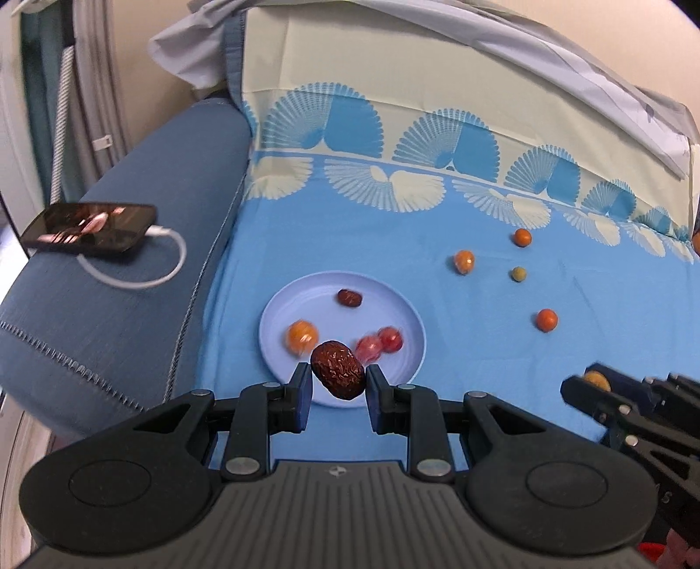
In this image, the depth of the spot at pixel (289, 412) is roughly 3.9 in.
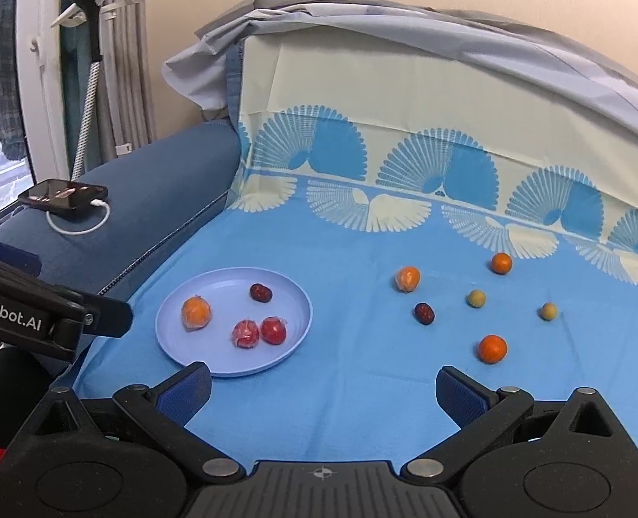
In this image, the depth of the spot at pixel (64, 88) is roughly 30.4 in.
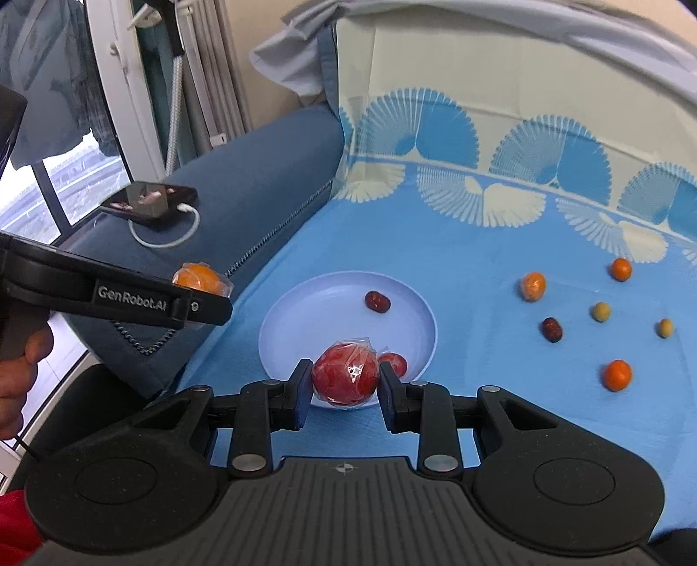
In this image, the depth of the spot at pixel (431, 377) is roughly 13.0 in.
